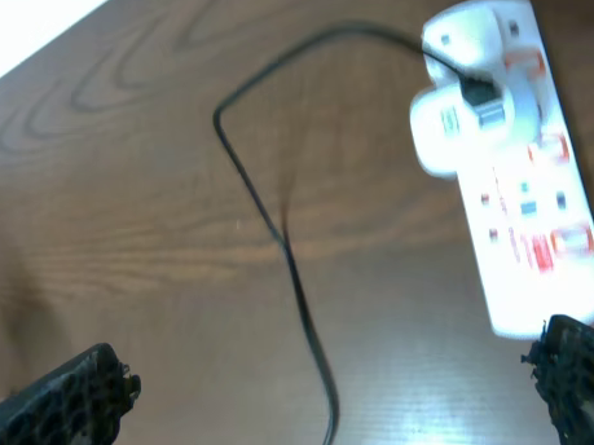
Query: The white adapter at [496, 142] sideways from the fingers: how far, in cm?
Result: right: 10.5 cm
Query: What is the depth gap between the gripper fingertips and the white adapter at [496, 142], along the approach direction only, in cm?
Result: 16.9 cm
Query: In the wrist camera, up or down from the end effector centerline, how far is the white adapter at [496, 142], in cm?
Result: up: 0.6 cm
